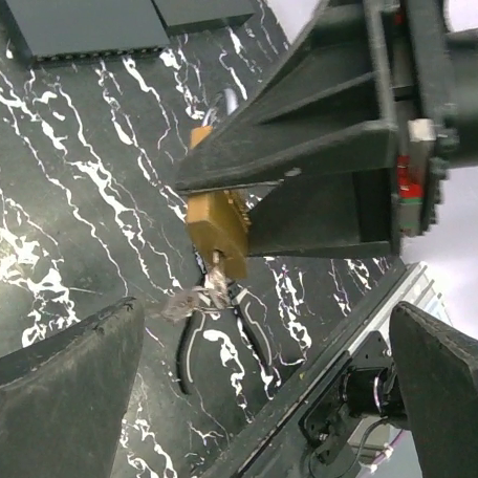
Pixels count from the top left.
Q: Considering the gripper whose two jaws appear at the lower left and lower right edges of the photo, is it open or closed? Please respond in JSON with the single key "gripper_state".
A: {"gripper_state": "open"}
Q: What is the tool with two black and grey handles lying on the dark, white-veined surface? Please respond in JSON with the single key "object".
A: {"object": "pliers"}
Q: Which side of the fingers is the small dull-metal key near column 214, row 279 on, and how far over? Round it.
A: left by 2 cm
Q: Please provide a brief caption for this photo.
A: Black robotic gripper holding a brass padlock
